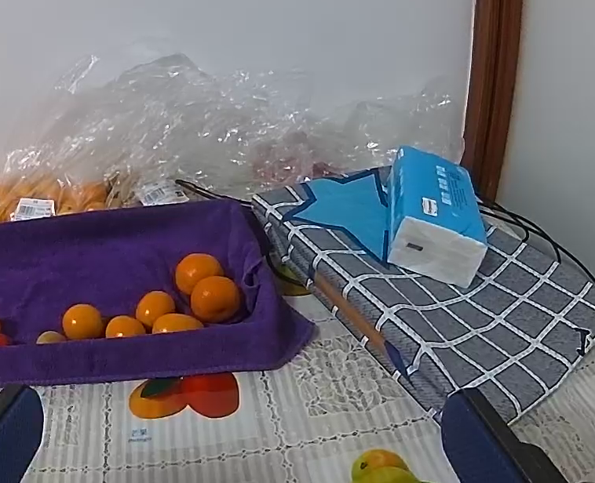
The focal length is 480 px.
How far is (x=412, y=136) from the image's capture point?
0.660 metres

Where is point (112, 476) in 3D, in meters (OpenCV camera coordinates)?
(-0.120, 0.157, 0.278)

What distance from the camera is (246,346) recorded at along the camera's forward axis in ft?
1.190

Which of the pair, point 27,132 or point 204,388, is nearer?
point 204,388

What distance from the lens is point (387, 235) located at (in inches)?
19.16

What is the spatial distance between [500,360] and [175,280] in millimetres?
302

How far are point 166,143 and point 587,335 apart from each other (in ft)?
1.686

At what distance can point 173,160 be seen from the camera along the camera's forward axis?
1.876ft

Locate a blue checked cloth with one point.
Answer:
[469,316]

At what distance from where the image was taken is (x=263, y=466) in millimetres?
296

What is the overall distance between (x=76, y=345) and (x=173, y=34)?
0.418 metres

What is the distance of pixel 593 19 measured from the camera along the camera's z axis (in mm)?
478

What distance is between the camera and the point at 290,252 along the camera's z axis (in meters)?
0.462

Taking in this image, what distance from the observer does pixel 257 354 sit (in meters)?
0.366

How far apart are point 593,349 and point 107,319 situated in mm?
454

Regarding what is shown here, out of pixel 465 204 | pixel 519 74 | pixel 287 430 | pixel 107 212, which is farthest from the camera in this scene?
pixel 519 74

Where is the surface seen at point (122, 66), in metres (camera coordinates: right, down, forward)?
(-0.220, -0.229, 0.566)

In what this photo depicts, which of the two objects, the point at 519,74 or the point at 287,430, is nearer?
the point at 287,430

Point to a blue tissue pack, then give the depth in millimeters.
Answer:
(436, 216), 428 millimeters
